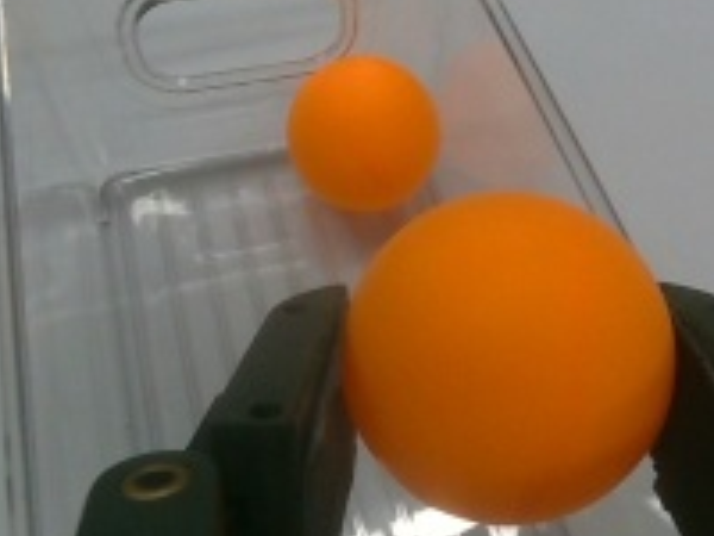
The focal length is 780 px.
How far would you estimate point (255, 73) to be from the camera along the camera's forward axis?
24.6cm

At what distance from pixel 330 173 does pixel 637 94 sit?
11.6 centimetres

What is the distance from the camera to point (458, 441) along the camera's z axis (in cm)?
7.2

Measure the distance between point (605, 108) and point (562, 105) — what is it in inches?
0.56

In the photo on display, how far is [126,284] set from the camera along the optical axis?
0.209 m

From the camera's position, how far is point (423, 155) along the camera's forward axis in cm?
19.9

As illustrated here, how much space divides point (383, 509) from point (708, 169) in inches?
5.77

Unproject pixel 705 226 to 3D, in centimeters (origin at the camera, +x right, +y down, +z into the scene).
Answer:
(10.4, -1.2, 22.3)

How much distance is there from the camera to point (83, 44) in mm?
190

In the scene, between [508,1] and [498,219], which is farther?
[508,1]

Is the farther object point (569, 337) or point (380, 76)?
point (380, 76)

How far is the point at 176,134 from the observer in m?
0.233

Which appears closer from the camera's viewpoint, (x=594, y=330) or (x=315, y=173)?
(x=594, y=330)

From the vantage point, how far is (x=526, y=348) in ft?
0.226

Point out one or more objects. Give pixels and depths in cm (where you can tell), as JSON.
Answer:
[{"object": "clear plastic tray", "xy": [51, 337]}, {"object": "ball", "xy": [501, 355], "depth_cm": 6.9}]

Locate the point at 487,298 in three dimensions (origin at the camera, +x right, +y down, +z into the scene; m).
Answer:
(0.012, 0.003, 0.071)

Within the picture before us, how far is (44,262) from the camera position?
8.34 inches

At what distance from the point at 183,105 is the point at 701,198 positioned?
0.519 ft
